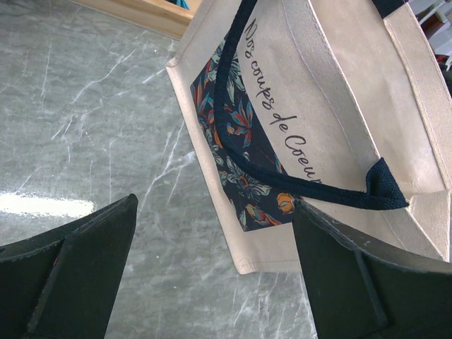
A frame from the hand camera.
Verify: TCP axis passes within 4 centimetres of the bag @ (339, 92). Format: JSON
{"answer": false}
